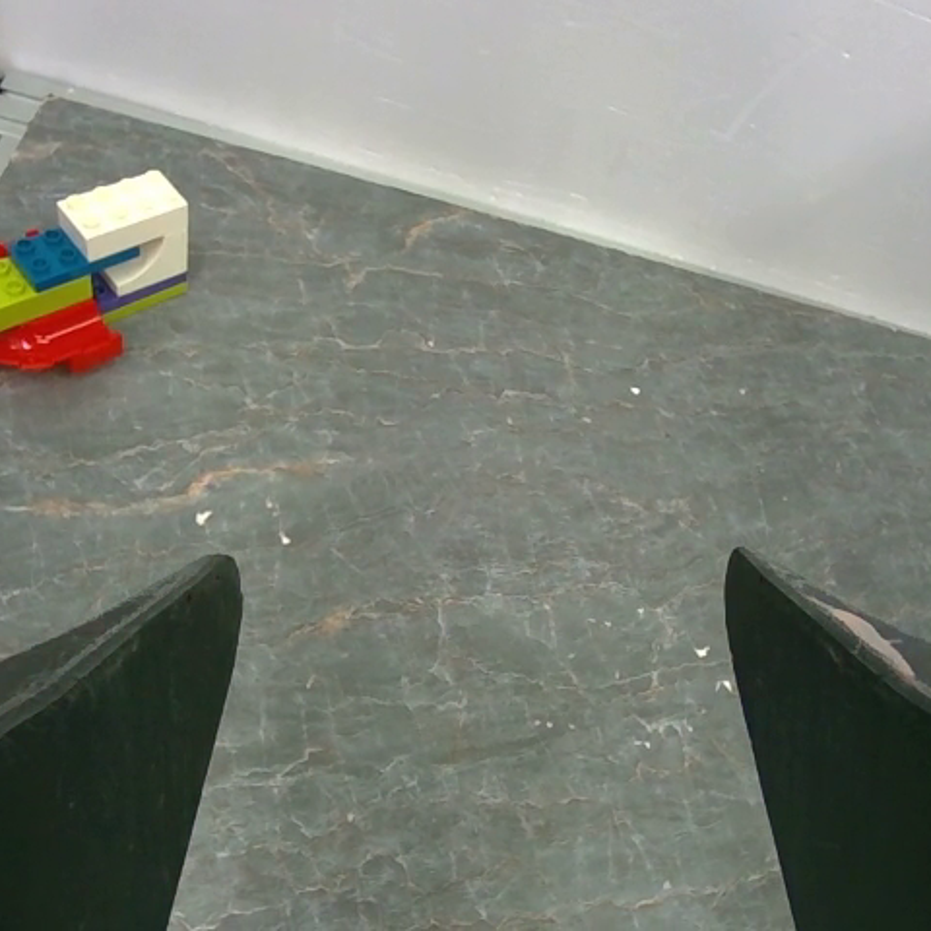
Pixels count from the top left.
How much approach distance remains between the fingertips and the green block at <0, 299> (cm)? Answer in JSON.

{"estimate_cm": 28.4}

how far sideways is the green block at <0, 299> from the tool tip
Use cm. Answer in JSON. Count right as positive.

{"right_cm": -26.6}

